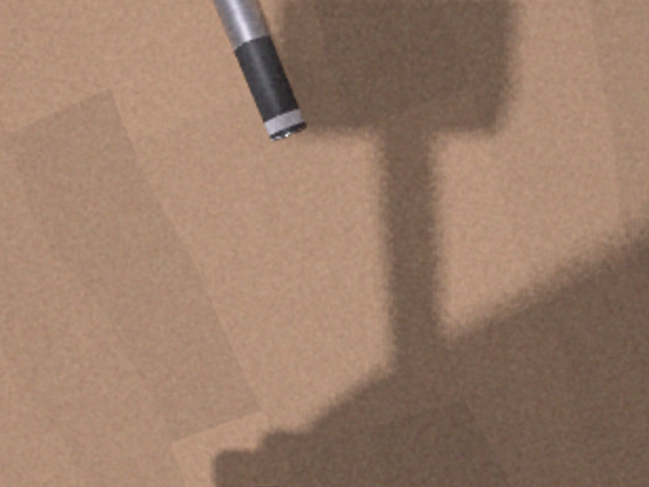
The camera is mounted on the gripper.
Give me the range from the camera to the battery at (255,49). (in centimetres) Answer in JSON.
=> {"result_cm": 13.3}
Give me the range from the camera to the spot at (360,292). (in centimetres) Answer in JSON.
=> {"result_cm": 15.4}
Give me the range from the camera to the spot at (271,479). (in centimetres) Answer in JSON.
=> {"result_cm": 17.0}
